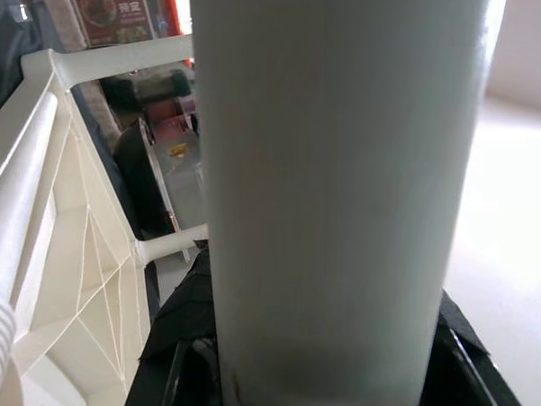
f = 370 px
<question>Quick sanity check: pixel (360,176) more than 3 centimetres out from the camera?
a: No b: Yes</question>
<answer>b</answer>
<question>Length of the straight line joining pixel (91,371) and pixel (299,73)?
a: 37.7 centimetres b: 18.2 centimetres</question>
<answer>a</answer>
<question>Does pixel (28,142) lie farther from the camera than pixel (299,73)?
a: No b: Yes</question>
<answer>b</answer>
